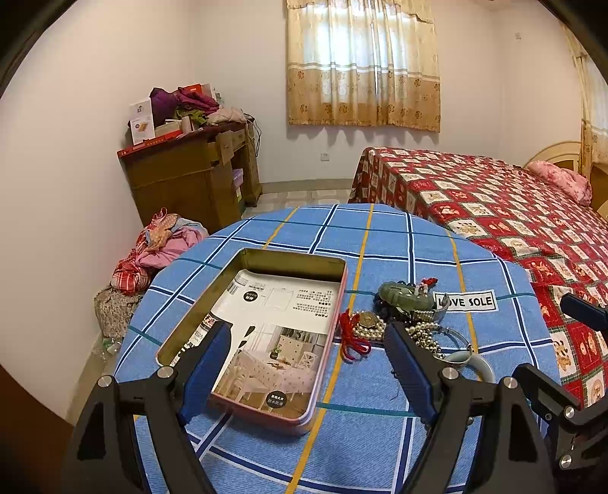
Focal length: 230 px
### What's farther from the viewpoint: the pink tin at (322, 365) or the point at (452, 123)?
The point at (452, 123).

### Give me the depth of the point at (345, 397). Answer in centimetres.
18.9 centimeters.

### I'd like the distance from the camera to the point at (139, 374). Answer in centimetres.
19.0 centimeters.

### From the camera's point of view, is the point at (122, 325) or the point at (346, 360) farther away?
The point at (122, 325).

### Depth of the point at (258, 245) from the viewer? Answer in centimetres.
39.6 centimeters.

